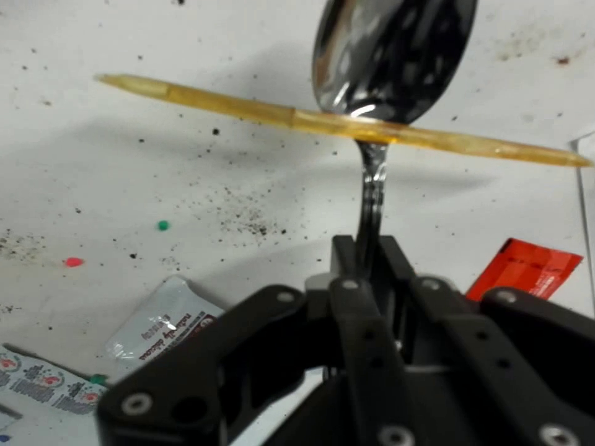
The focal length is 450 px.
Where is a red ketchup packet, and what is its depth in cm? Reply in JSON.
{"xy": [531, 268], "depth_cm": 23.5}
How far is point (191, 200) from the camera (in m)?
0.20
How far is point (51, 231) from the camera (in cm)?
20.5
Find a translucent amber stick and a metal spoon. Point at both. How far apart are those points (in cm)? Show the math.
Translucent amber stick: at (365, 129), depth ≈ 13.0 cm
Metal spoon: at (390, 42), depth ≈ 11.7 cm
Difference across the image ≈ 2.0 cm
Depth difference = 13.0 - 11.7 = 1.3 cm
Distance = √(difference across the image² + depth difference²) = √(2.0² + 1.3²) = 2.4 cm
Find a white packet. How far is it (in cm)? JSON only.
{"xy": [175, 313], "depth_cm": 23.1}
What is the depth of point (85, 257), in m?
0.21
